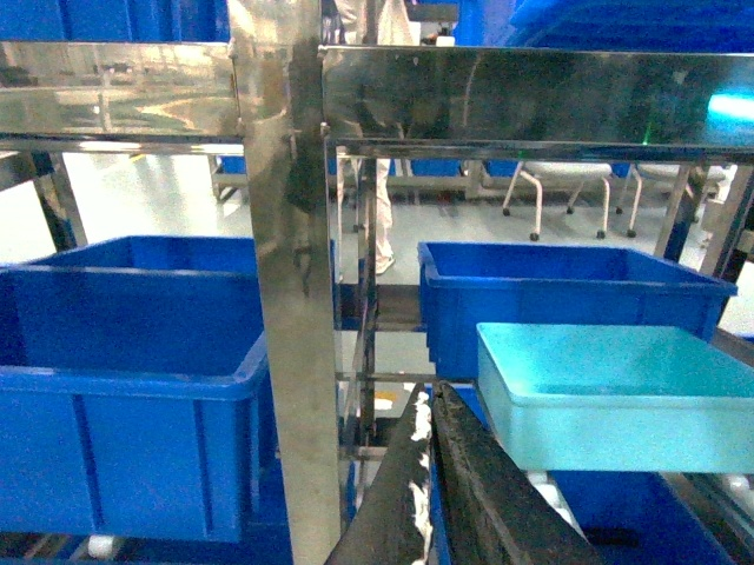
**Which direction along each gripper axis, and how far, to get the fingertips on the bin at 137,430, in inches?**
Left: 8.5 inches, then down: 9.2 inches, then forward: 8.3 inches

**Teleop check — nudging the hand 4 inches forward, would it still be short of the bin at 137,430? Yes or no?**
Yes

